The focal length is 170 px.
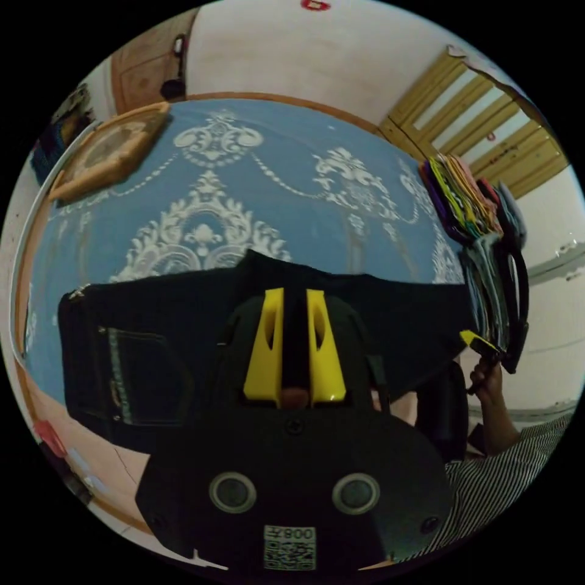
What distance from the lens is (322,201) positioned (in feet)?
1.008

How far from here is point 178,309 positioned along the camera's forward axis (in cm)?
18.7

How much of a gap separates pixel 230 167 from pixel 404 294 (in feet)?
1.394

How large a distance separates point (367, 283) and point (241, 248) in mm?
212

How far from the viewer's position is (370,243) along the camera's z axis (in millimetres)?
322

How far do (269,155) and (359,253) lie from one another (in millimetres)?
289

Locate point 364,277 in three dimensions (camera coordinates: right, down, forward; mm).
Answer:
(121, -36, 283)

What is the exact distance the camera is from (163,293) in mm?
185

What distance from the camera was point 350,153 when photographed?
0.375m

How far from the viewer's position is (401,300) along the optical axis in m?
0.290

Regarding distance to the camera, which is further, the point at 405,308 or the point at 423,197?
the point at 423,197

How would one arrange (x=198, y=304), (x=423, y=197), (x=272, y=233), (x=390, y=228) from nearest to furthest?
(x=198, y=304)
(x=272, y=233)
(x=390, y=228)
(x=423, y=197)

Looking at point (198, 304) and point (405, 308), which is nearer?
point (198, 304)

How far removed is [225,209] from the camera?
0.813ft

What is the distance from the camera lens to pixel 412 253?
36.1 cm

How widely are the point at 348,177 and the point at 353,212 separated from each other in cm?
11.8

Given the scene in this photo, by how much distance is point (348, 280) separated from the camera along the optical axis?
27.0 centimetres

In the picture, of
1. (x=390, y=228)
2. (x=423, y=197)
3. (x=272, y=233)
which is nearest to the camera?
(x=272, y=233)

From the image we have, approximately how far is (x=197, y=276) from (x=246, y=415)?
19.9 cm

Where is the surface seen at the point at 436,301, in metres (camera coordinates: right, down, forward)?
(0.336, 0.008, 0.323)

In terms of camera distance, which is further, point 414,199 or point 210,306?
point 414,199

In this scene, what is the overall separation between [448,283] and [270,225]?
1.762 feet

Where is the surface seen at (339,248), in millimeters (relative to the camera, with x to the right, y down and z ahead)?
(81, -90, 297)
